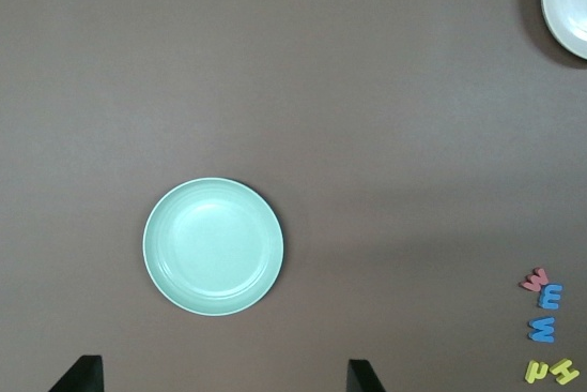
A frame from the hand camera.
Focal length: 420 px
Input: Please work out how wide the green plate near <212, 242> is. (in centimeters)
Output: 19.9
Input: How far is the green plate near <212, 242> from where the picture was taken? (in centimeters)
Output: 60.7
